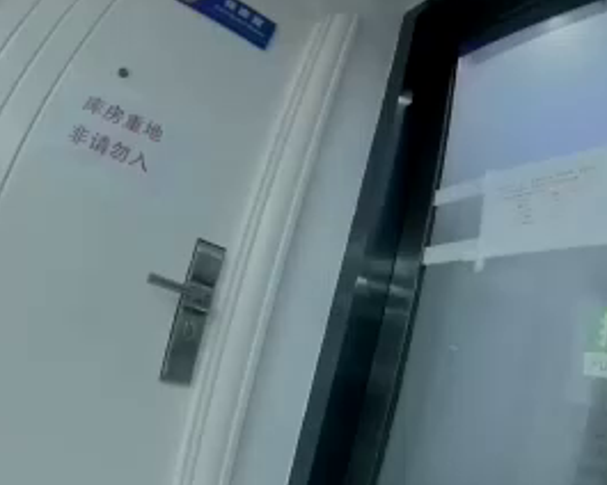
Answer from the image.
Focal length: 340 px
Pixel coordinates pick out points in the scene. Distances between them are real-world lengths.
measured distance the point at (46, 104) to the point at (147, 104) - 23.6 centimeters.
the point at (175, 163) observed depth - 84.9 centimeters.
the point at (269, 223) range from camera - 91.3 centimeters.
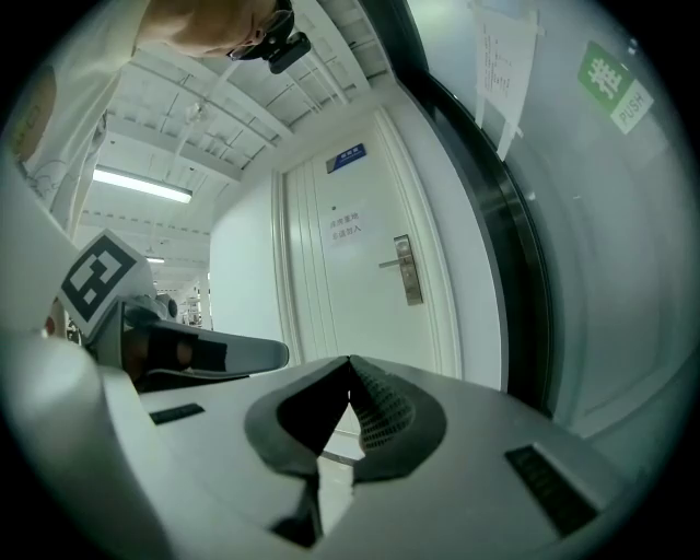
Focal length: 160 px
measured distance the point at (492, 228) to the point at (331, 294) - 88.9 centimeters.
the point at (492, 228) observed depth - 55.0 centimeters.
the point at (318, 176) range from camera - 111.7 centimeters.
